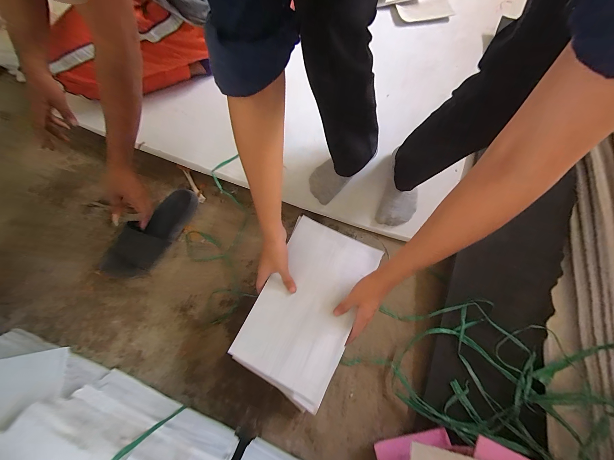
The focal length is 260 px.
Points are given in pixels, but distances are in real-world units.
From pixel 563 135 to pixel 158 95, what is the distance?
3.037 ft

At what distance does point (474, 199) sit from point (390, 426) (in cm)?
47.7

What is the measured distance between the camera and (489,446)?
409mm

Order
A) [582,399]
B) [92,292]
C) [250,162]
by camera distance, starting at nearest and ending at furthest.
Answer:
[250,162]
[582,399]
[92,292]

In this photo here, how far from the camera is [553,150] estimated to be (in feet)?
0.62

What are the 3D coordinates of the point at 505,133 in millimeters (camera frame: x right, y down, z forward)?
(173, -84, 226)

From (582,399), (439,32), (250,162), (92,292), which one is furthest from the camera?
(439,32)

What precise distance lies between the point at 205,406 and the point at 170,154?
0.72 m

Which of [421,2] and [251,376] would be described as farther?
[421,2]

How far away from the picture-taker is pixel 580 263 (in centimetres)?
52.7

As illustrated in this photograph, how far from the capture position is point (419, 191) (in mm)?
623

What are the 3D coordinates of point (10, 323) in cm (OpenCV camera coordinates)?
(-69.1, 21.8, 60.2)

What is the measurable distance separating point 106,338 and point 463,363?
0.78 m

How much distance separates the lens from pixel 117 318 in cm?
61.1

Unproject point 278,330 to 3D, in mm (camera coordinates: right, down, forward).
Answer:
(-49, 173, 446)

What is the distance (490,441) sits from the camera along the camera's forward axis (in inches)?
16.18

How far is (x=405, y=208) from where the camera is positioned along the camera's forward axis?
62.5cm

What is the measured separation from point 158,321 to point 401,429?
564mm

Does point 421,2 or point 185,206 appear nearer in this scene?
point 185,206

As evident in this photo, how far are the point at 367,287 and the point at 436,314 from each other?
244mm

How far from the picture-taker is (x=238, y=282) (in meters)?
0.63

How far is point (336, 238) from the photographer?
490 millimetres

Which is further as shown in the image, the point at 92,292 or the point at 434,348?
the point at 92,292
